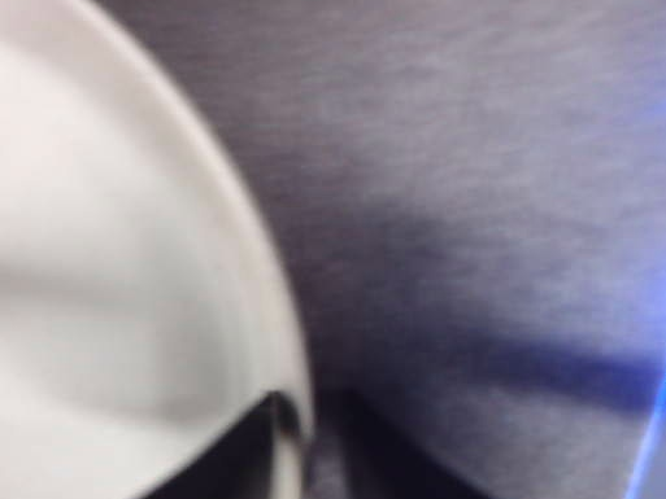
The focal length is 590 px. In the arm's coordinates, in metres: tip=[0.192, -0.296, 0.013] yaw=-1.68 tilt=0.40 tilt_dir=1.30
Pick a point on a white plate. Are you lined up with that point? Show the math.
White plate: at (91, 313)
Going straight down, the gripper lands at: (310, 409)
Offset right in the image ≈ -0.054 m
Offset up in the image ≈ 0.018 m
Image right, in the arm's axes = (cos(yaw), sin(yaw)) = (cos(-1.68), sin(-1.68)) = (-0.109, -0.994)
Image up, in the arm's axes = (-sin(yaw), cos(yaw)) = (0.994, -0.109)
Move = offset right * image right + offset up * image up = -0.054 * (-0.109, -0.994) + 0.018 * (0.994, -0.109) = (0.024, 0.052) m
Target = tip + move = (0.192, -0.296) + (0.024, 0.052) = (0.216, -0.244) m
Distance to move = sqrt(0.024^2 + 0.052^2) = 0.057 m
Lined up (within 0.02 m)? 0.057 >= 0.02, so no
